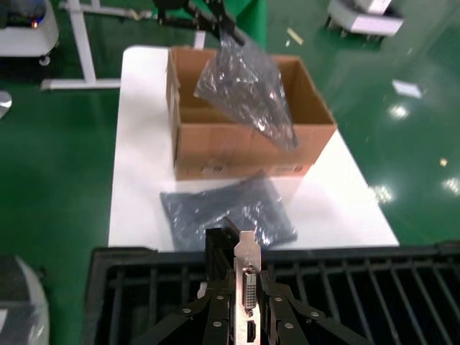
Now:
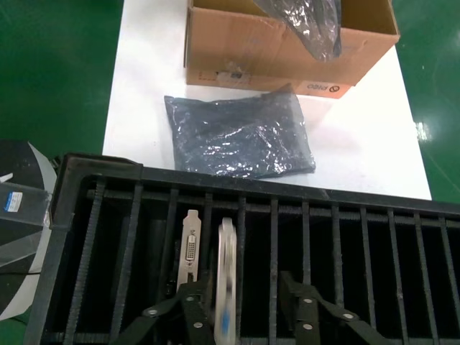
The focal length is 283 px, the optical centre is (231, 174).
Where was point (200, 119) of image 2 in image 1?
[192, 209]
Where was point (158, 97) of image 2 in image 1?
[153, 194]
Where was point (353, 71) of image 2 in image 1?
[310, 153]
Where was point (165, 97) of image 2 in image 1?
[160, 193]
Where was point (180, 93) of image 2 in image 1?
[171, 189]
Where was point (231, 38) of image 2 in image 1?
[212, 142]
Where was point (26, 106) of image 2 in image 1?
[8, 221]
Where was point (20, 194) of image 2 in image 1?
[4, 311]
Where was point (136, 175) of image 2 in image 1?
[152, 260]
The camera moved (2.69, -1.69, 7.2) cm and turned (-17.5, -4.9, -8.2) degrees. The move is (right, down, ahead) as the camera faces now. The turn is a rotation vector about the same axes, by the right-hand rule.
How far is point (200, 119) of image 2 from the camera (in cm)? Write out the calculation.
In image 1: (192, 209)
Lens distortion: small
Without the rotation = (192, 209) rotated by (17.5, 4.9, 8.2) degrees = (218, 118)
Disparity in x = 218 - 200 = 18 px
Pixels from centre = 218 - 231 = -13 px
Depth = (focal length * move right - pixels from centre * move ahead) / disparity = (283 * 2.69 - (-13) * 7.2) / 18 = (761.27 - (-93.6)) / 18 = 854.87 / 18 = 47.5 cm
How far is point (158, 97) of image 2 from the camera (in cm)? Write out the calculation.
In image 1: (153, 194)
Lens distortion: small
Without the rotation = (153, 194) rotated by (17.5, 4.9, 8.2) degrees = (181, 97)
Disparity in x = 181 - 158 = 23 px
Pixels from centre = 181 - 231 = -50 px
Depth = (focal length * move right - pixels from centre * move ahead) / disparity = (283 * 2.69 - (-50) * 7.2) / 23 = (761.27 - (-360)) / 23 = 1121.27 / 23 = 48.8 cm
